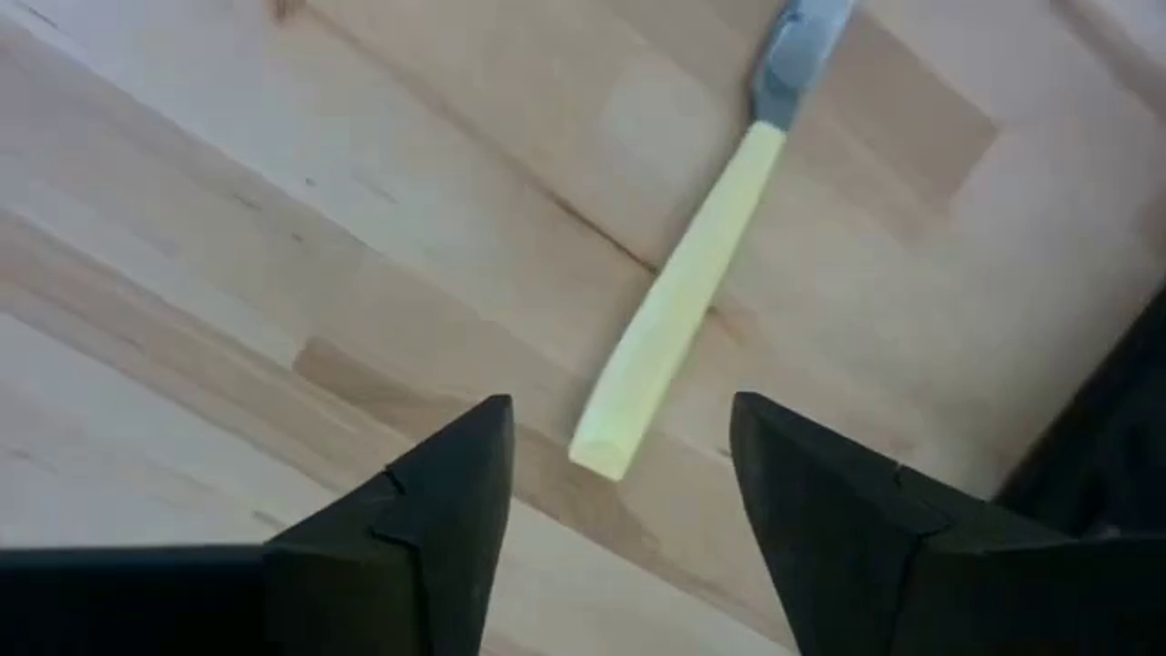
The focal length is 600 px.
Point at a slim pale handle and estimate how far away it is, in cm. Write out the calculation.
Position in the image: (649, 354)
Edges: (590, 468), (766, 124)
Size in the image = sqrt((766 - 590)^2 + (468 - 124)^2) = 386 px
Physical size: about 11.1 cm
Depth = focal length * physical size / size in the image = 600 * 11.1 / 386 = 17.3 cm
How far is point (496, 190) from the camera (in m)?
0.166
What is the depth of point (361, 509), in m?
0.065
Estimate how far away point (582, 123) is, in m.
0.164
